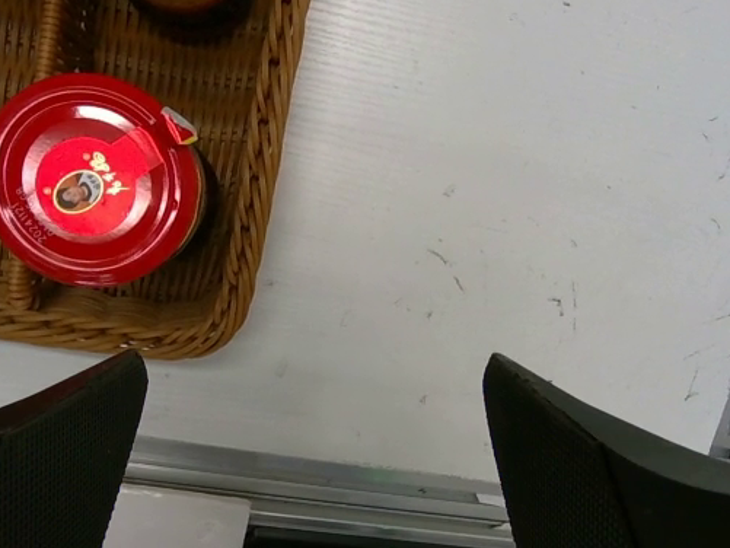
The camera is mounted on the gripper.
1. What's the distance to pixel <397, 452> from the camera position?
36.6 cm
2. whats closer to the camera pixel <343, 118> or pixel <596, 368>
pixel <343, 118>
3. Which is farther out, pixel <538, 446> or pixel <491, 165>?
pixel <491, 165>
4. is the camera less than 20 cm away from pixel <200, 505>
Yes or no?
no
5. Please report the distance between the lens and pixel <608, 417>.
10.2 cm
